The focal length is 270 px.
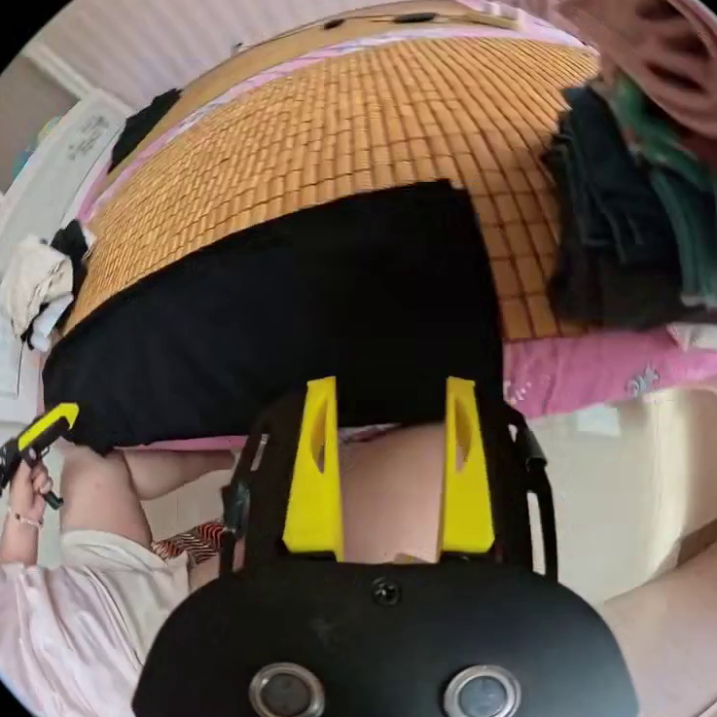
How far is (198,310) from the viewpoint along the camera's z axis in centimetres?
29.6

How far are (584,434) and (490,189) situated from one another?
2.222ft

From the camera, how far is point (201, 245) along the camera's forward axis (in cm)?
33.7

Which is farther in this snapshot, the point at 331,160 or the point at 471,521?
the point at 331,160

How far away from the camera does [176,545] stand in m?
0.335

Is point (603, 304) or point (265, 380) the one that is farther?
point (265, 380)

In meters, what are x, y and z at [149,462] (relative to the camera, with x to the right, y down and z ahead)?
(-0.499, 0.230, 0.509)

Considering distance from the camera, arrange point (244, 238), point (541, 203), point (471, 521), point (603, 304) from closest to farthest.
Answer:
point (471, 521) → point (603, 304) → point (541, 203) → point (244, 238)

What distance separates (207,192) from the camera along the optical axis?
1.252 feet

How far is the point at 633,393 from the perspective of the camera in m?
0.172

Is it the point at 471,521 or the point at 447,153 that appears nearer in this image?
the point at 471,521

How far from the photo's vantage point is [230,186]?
0.356 m

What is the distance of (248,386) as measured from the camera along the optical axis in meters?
0.264

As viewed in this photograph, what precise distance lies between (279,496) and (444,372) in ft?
0.541

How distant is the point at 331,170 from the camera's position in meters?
0.291

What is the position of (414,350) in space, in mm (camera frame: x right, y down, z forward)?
(45, -7, 214)

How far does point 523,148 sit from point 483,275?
19.2 cm

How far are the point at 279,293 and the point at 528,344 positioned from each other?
0.751 feet

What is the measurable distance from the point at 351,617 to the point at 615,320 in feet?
0.744

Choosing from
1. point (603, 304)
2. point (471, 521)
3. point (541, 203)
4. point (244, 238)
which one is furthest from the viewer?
point (244, 238)

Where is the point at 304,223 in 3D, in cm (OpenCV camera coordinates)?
(-5.9, -14.3, 27.0)

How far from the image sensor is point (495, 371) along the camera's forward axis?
0.191 metres

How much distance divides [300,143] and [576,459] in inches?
35.75
